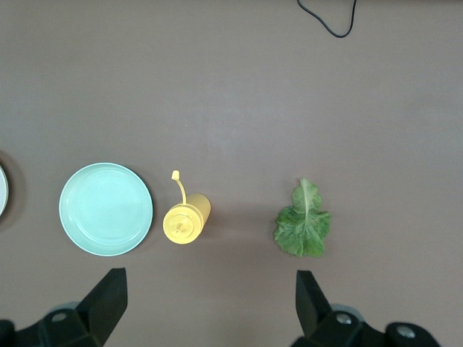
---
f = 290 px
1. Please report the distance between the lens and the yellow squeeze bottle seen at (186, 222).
45.0 cm.
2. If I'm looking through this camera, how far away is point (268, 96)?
60.8 cm.
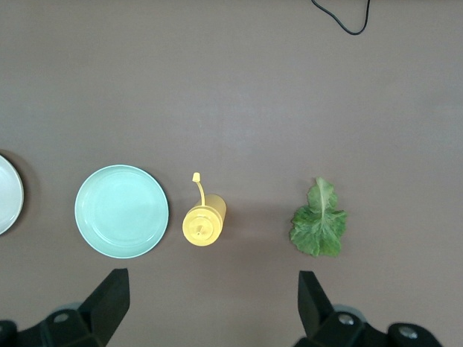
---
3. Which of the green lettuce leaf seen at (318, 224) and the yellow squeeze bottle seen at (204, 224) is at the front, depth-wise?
The yellow squeeze bottle.
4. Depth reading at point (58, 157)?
62.7 cm.
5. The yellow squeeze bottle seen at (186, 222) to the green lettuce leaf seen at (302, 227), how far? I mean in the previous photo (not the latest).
27.4 cm.
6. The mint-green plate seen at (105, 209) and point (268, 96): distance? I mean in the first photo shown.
42.3 cm.
